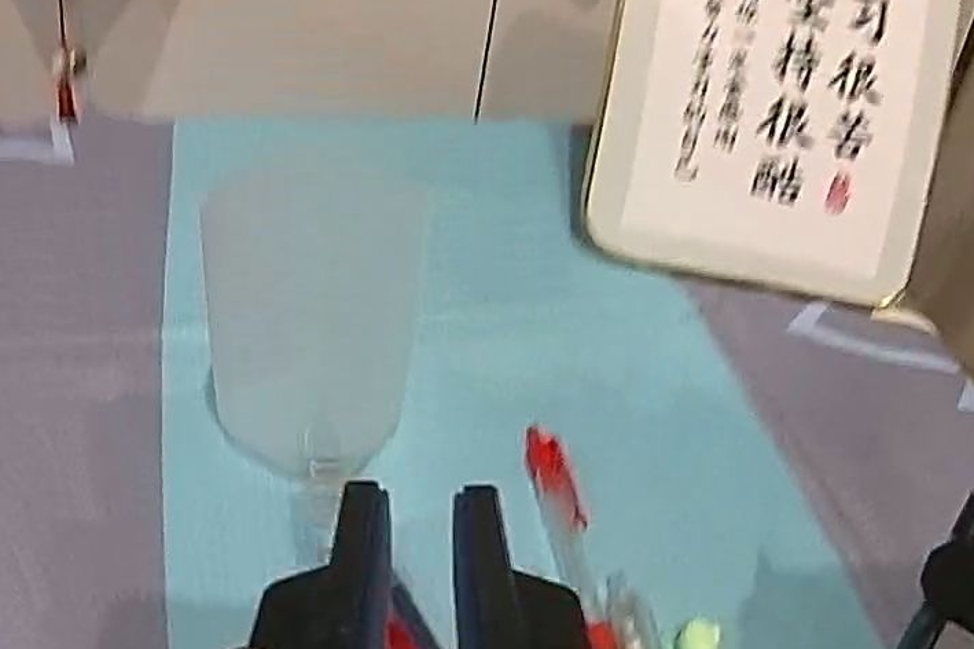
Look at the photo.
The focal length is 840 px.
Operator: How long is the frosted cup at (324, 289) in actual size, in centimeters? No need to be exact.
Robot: approximately 12 cm
